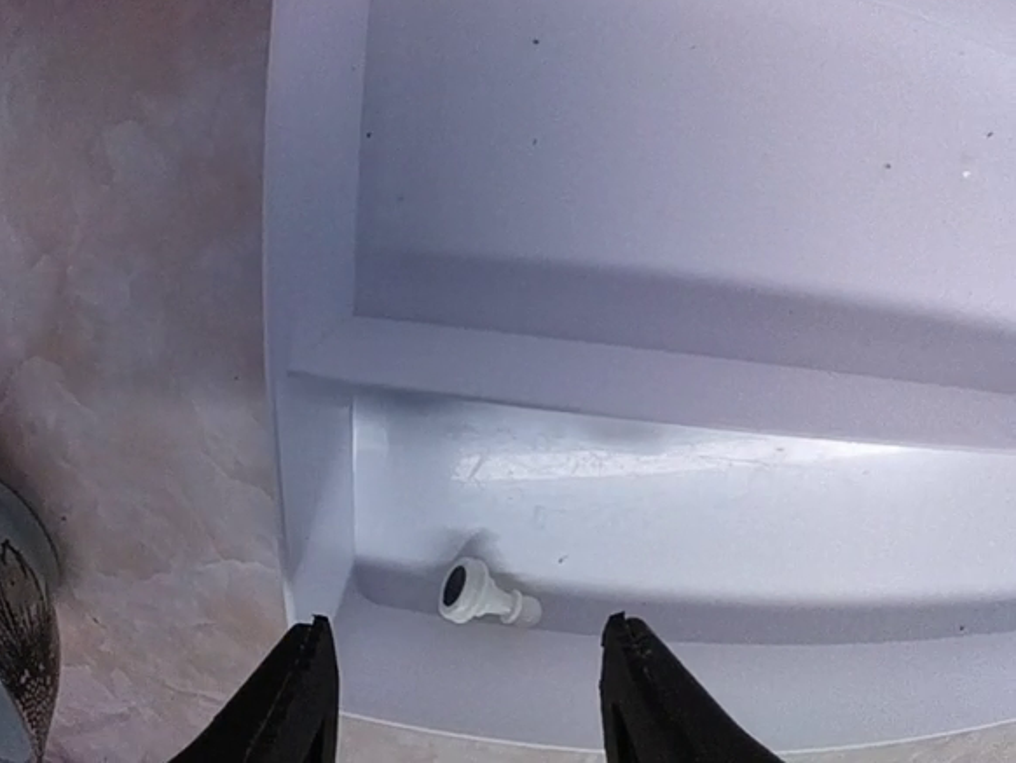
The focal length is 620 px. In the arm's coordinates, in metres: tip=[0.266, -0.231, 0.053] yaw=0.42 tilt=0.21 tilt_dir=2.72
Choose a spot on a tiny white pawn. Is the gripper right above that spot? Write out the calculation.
Tiny white pawn: pixel (480, 594)
Going straight down, the gripper lands at: (493, 504)
Gap right in the image ≈ -0.002 m
Gap up in the image ≈ -0.020 m
Image right, in the arm's axes = (cos(yaw), sin(yaw)) = (cos(0.42), sin(0.42)) = (0.913, 0.408)
Image up, in the arm's axes = (-sin(yaw), cos(yaw)) = (-0.408, 0.913)
Move = gap right · image right + gap up · image up = -0.002 · (0.913, 0.408) + (-0.020) · (-0.408, 0.913) = (0.006, -0.019) m
Goal = tip + move = (0.266, -0.231) + (0.006, -0.019) = (0.272, -0.250) m
Distance to move = √(0.006² + (-0.019)²) = 0.01992 m
Lined up (within 0.02 m)? 0.01992 < 0.02, so yes
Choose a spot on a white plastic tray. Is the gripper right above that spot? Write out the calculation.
White plastic tray: pixel (318, 362)
Going straight down, the gripper lands at: (493, 504)
Gap right in the image ≈ -0.030 m
Gap up in the image ≈ 0.040 m
Image right, in the arm's axes = (cos(yaw), sin(yaw)) = (cos(0.42), sin(0.42)) = (0.913, 0.408)
Image up, in the arm's axes = (-sin(yaw), cos(yaw)) = (-0.408, 0.913)
Move = gap right · image right + gap up · image up = -0.030 · (0.913, 0.408) + 0.040 · (-0.408, 0.913) = (-0.044, 0.024) m
Goal = tip + move = (0.266, -0.231) + (-0.044, 0.024) = (0.222, -0.207) m
Distance to move = √((-0.044)² + 0.024²) = 0.050 m
Lined up (within 0.02 m)? 0.050 ≥ 0.02, so no
